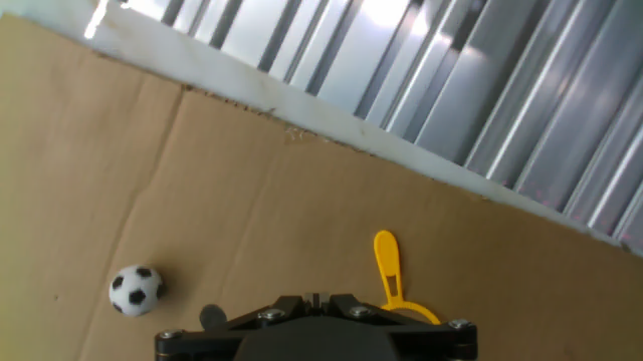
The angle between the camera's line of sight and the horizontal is 87°.
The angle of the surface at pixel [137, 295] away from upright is 63°.
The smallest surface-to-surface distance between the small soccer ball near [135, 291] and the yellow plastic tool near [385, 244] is 6.0 inches.
